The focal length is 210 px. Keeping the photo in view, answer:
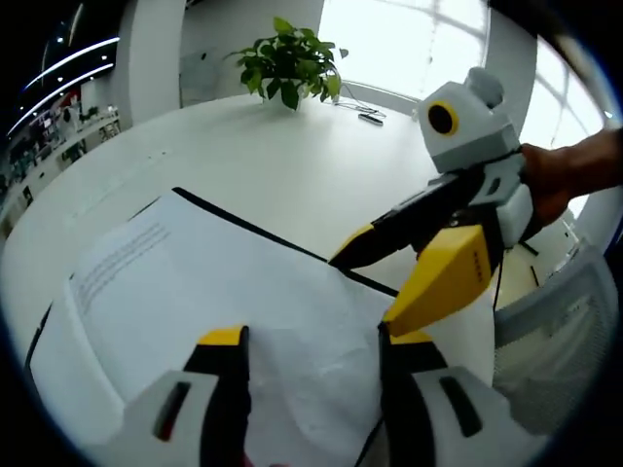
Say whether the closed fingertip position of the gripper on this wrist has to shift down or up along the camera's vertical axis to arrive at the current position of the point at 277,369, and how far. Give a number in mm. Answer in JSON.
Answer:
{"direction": "down", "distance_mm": 23}

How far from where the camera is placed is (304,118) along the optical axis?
0.58m

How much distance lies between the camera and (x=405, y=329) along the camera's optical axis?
0.06 meters

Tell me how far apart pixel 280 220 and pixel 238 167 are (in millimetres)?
140

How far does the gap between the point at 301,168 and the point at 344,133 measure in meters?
0.27

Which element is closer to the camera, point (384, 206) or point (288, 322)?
point (288, 322)

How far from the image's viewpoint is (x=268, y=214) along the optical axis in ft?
0.71

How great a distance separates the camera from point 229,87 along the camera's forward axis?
2.03m

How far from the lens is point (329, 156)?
1.172 ft

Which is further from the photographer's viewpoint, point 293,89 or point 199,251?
point 293,89

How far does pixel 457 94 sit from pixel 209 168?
0.32 m

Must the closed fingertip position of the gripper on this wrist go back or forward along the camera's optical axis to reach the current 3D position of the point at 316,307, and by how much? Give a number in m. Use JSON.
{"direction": "forward", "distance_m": 0.020}

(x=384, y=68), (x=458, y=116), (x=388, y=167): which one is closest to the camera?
(x=458, y=116)

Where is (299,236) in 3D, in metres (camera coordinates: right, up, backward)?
(-0.014, -0.003, -0.200)

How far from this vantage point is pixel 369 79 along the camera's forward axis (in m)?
1.63

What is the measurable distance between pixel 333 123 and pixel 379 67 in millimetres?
1760

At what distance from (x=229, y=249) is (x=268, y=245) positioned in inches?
1.35

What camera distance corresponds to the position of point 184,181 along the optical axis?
0.25 metres

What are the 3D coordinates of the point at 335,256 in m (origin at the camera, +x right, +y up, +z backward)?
(0.017, -0.018, -0.163)

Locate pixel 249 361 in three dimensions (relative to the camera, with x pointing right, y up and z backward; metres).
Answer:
(-0.039, -0.078, -0.103)

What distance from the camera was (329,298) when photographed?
0.14m

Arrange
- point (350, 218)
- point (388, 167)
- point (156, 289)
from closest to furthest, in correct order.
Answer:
1. point (156, 289)
2. point (350, 218)
3. point (388, 167)

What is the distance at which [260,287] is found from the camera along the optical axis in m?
0.14

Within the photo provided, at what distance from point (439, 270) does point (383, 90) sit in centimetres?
225.1

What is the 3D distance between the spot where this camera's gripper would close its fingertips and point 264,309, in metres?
0.04

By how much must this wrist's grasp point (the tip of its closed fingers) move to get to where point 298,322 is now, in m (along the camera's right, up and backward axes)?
(-0.014, 0.000, -0.011)
